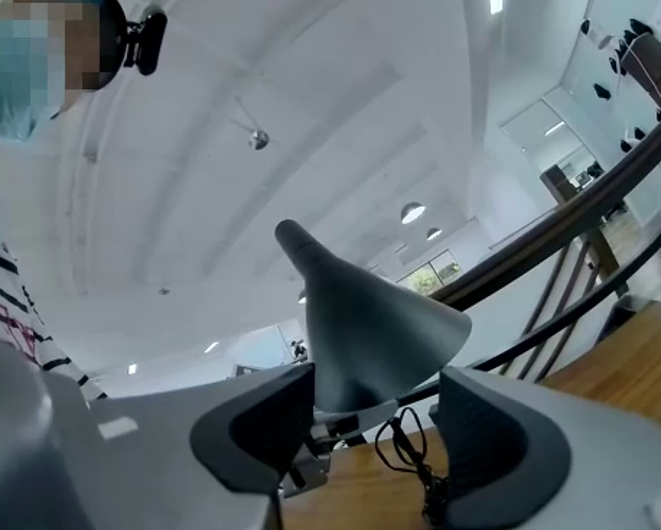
(1) For this image, determine the depth of point x=306, y=139.
Solution: 3.21 metres
(2) Report the depth value at point x=248, y=135.
Solution: 2.75 metres
(3) How far does point x=215, y=253 sit from point x=240, y=149?
Solution: 2.60 metres
(4) What depth does the camera see point x=207, y=166 at?
Solution: 2.89 metres
(5) Distance between point x=321, y=228 and point x=207, y=166 please
Solution: 3.08 metres
